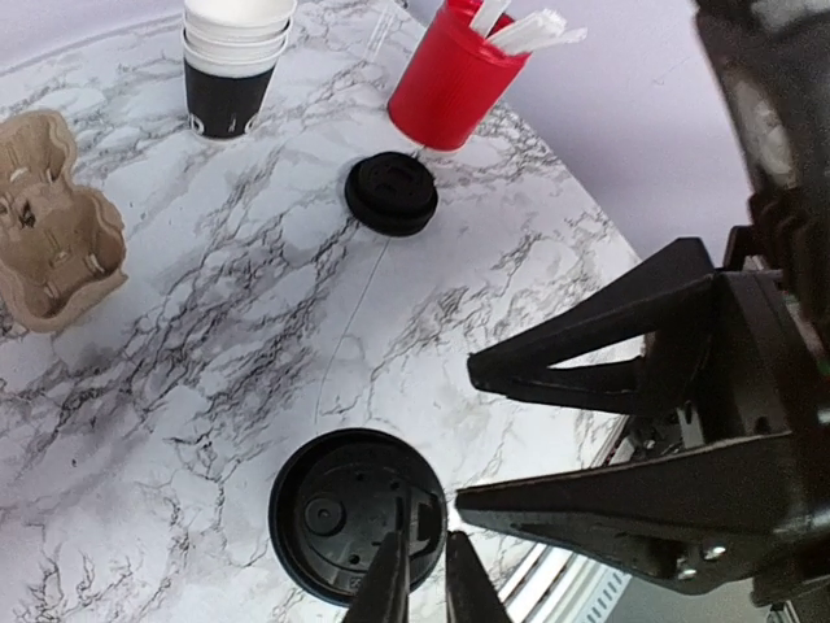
In the wrist image, what vertical offset does the brown pulp cup carrier have from the end effector's pointing axis in metres?
Answer: 0.038 m up.
Would the gripper still be short of the brown pulp cup carrier after advancing 0.09 m in the direction it points?
Answer: Yes.
Give the horizontal offset in the image from the fingertips to the round black plastic lid at (339, 492). [metres]
Answer: 0.037 m left.
